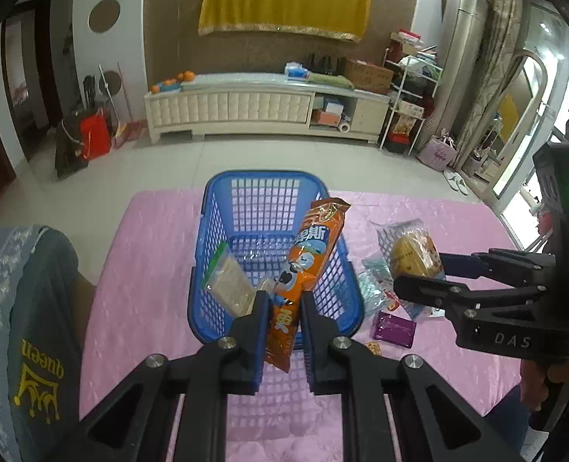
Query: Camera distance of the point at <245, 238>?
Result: around 1.4 feet
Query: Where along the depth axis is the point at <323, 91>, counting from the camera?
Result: around 4.4 feet
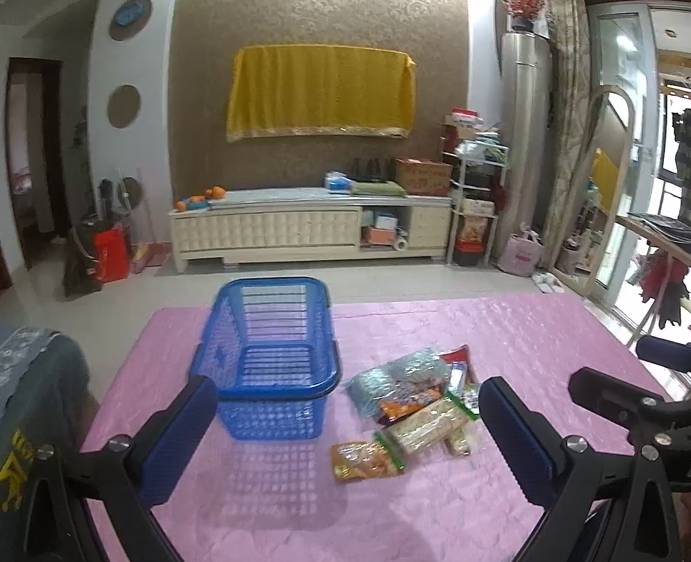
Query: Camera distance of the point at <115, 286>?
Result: around 5.0 feet
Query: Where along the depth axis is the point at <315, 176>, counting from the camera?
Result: around 6.3 feet
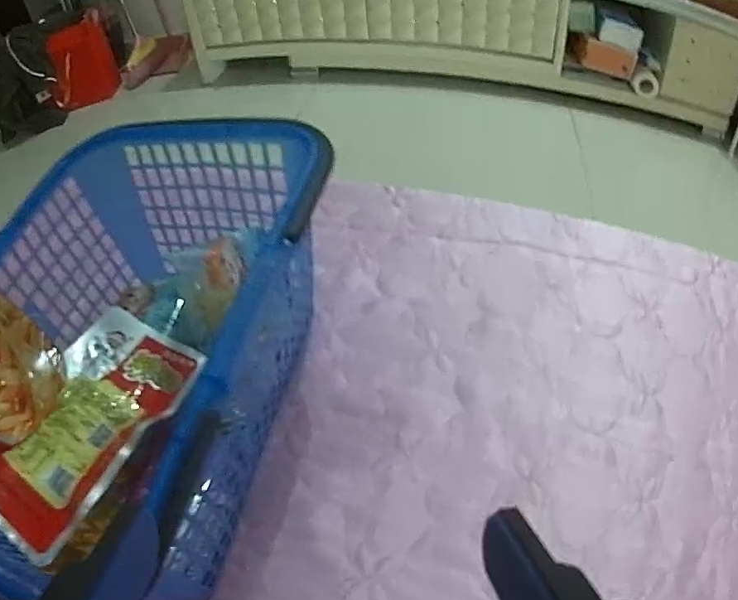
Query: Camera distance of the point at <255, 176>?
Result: around 0.9 feet
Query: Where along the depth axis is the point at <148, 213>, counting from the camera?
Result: around 1.1 feet
